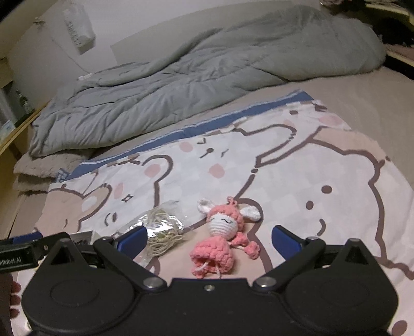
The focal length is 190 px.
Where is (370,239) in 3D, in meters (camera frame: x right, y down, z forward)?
(0.227, 0.085, 0.195)

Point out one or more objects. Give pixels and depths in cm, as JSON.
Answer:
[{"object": "bear-print sheet", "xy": [284, 165], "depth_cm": 34.9}, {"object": "bag", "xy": [162, 229], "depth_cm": 29.9}, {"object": "pink doll", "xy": [222, 235], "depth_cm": 26.0}]

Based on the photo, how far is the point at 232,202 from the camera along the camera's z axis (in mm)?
315

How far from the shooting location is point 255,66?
60.3 centimetres

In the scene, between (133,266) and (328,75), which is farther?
(328,75)

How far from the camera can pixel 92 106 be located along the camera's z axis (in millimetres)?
674

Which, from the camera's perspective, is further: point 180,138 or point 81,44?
point 81,44

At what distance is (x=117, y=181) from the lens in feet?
1.549

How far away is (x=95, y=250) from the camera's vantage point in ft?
0.243

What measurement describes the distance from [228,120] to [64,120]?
2.200 feet

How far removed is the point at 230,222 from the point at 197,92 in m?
0.528

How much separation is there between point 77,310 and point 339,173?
372mm

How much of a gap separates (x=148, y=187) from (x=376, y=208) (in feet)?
1.475

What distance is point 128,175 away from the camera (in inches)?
18.59

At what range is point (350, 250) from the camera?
0.067 metres

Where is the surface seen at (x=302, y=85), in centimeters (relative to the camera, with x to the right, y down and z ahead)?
(33.2, -34.0, 58.3)

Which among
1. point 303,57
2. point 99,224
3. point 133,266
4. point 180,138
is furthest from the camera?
point 303,57

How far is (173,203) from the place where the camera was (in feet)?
1.219
